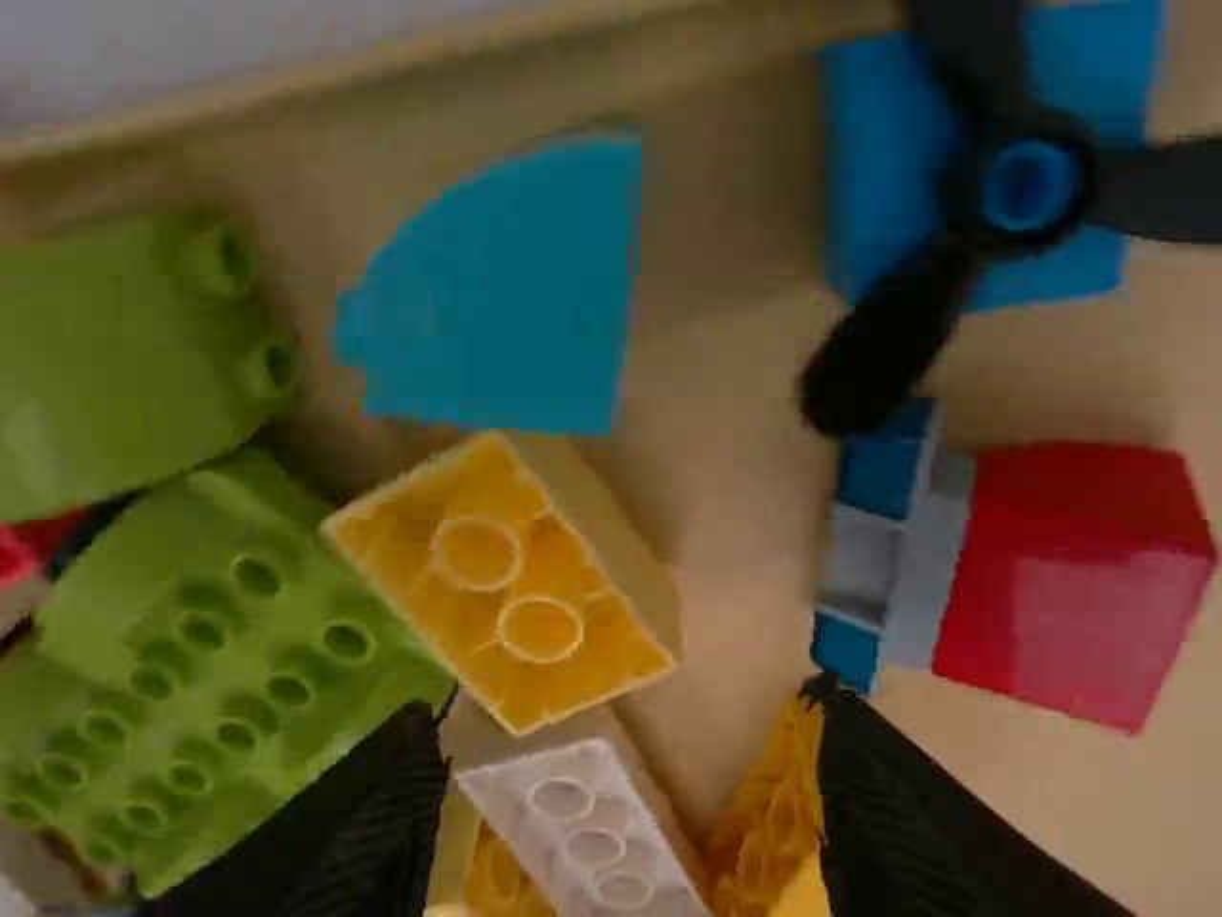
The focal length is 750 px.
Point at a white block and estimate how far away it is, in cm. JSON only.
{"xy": [583, 812], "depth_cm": 15.0}
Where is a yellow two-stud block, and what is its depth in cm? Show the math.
Location: (539, 597)
Edge pixels: (427, 646), (615, 508)
Apparent size = √((615 − 427)² + (646 − 508)²) = 233 px
True size ≈ 3.6 cm
Distance = focal length × true size / apparent size = 750 × 3.6 / 233 = 11.6 cm
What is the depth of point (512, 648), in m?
0.116
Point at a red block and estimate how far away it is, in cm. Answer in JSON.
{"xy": [1070, 583], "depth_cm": 10.4}
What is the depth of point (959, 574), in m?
0.110
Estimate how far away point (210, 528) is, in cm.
10.7
